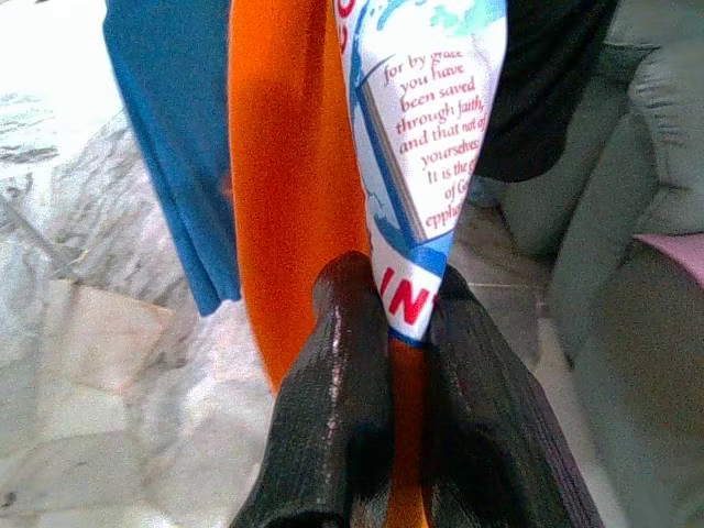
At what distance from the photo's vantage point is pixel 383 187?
6.6 centimetres

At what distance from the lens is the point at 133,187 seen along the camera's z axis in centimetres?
120.5

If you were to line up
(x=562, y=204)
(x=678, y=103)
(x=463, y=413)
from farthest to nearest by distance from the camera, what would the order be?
1. (x=562, y=204)
2. (x=678, y=103)
3. (x=463, y=413)

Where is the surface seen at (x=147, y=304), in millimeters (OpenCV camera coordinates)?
(-440, 100, 971)

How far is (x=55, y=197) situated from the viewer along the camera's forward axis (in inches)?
46.89

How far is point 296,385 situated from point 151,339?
3.150 feet

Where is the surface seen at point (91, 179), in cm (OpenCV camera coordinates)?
(-71.1, -21.5, 123.0)

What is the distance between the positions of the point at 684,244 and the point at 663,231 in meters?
0.032

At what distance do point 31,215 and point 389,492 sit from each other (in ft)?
4.499

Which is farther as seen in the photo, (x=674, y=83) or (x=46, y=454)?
(x=46, y=454)

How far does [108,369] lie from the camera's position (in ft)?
2.902

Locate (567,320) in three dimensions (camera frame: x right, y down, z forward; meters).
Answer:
(0.385, 0.111, 0.795)

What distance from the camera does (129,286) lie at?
39.42 inches

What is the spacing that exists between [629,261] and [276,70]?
60.0 centimetres

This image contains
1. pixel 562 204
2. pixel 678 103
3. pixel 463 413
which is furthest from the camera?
pixel 562 204

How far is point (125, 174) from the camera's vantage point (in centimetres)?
124.1

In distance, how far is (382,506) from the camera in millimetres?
64

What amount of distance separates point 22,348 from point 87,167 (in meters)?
0.565

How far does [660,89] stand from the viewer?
53.5 cm

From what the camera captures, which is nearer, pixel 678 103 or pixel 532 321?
pixel 678 103

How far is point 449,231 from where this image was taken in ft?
0.217
